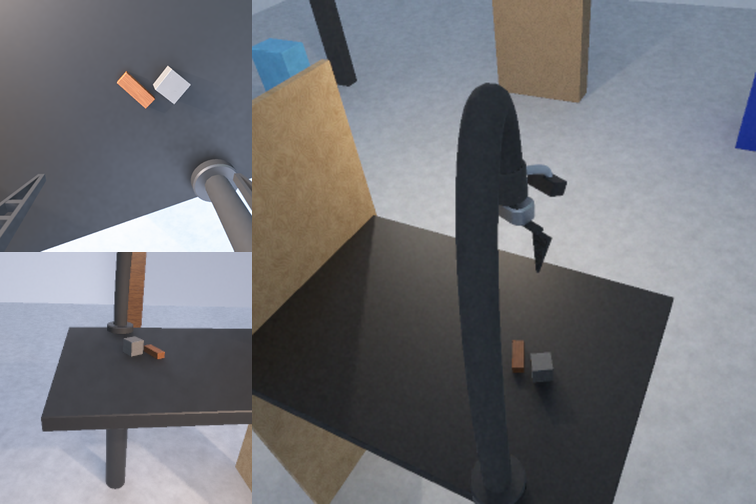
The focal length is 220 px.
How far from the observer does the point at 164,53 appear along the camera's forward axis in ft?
1.099

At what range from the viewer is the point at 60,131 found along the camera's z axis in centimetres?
39.1

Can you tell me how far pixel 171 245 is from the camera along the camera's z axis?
4.949 ft

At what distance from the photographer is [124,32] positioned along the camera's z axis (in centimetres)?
32.5

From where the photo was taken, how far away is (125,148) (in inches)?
15.81

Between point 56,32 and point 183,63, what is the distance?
0.201m

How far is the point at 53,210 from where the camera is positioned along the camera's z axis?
462mm

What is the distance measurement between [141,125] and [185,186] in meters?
0.161

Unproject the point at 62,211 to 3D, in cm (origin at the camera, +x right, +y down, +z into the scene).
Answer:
(-13.4, 18.0, 46.3)

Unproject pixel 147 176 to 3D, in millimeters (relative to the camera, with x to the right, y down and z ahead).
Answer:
(42, 99, 424)

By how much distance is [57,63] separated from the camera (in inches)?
13.60

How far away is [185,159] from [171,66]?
177 millimetres

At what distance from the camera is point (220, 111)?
36.8 centimetres

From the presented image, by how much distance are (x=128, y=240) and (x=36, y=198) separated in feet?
4.073

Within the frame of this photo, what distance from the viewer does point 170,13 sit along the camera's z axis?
31.3 centimetres

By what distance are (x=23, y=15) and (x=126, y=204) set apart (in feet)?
1.252

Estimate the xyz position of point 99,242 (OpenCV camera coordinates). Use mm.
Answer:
(-182, 811, 1509)
